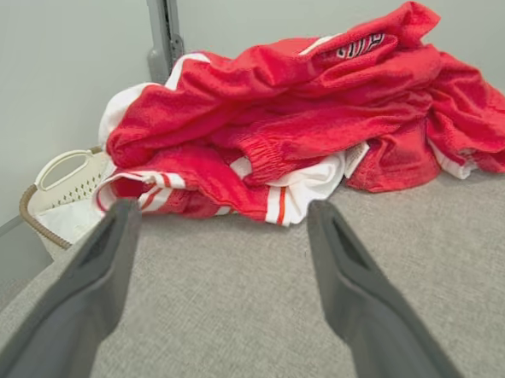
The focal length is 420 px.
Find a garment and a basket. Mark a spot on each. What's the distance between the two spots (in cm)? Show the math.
Garment: at (313, 109), depth ≈ 28.3 cm
Basket: at (64, 183), depth ≈ 74.9 cm
Gap across the image ≈ 33.5 cm
Depth gap = 74.9 - 28.3 = 46.6 cm
Distance = sqrt(gap across the image^2 + depth gap^2) = sqrt(33.5^2 + 46.6^2) = 57.4 cm
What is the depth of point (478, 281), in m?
0.22
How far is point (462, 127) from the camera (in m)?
0.28
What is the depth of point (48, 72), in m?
0.69
